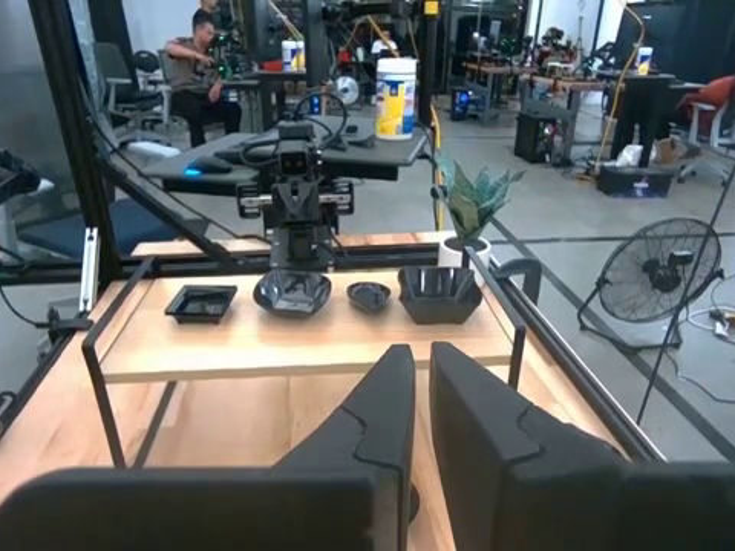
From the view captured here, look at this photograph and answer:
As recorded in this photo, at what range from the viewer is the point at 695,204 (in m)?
4.03

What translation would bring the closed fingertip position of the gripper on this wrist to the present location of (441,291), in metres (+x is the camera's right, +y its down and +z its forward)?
(0.068, -0.002, 0.429)

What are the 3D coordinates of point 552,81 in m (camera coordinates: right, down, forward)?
(1.812, -1.899, 4.829)

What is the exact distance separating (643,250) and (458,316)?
1942 mm

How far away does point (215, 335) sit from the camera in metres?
0.51

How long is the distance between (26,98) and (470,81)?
16.595 feet

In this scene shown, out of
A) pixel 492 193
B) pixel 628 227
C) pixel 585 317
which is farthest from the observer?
pixel 628 227

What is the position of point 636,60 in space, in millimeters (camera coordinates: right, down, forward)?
(2227, -1781, 4054)

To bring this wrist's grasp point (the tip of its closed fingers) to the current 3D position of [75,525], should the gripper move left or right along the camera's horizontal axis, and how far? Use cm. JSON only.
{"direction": "left", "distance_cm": 3.3}

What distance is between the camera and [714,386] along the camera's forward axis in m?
2.00

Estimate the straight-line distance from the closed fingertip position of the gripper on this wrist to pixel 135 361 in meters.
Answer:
0.43

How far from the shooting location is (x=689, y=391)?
1.98m

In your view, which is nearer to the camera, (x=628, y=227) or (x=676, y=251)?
(x=676, y=251)

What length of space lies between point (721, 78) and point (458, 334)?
14.979 ft

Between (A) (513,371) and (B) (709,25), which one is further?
(B) (709,25)

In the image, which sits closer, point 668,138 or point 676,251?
point 676,251

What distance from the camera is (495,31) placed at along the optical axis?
5387 millimetres

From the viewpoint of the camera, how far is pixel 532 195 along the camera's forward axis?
4.24 metres

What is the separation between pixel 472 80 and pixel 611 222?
9.998 feet

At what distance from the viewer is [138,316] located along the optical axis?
1.793ft

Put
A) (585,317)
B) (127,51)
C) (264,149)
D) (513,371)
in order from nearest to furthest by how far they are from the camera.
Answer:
1. (513,371)
2. (264,149)
3. (585,317)
4. (127,51)

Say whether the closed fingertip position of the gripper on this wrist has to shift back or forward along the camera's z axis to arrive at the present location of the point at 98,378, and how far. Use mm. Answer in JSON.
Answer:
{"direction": "forward", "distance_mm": 352}

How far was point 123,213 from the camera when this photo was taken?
116.0cm

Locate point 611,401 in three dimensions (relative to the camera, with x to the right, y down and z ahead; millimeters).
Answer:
(309, 160, 619)

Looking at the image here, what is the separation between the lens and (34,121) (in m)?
1.92

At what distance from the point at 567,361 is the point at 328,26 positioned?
1.24 m

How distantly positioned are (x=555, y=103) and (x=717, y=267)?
3.55 m
